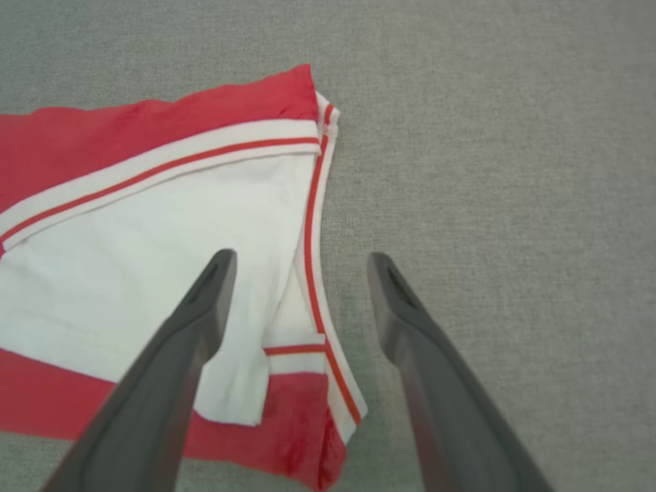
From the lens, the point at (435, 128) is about 7.2 inches away.
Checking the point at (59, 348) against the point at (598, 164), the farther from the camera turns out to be the point at (598, 164).
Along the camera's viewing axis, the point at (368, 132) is 7.1 inches out.
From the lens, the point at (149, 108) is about 6.2 inches away.
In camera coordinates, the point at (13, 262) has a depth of 5.6 inches.
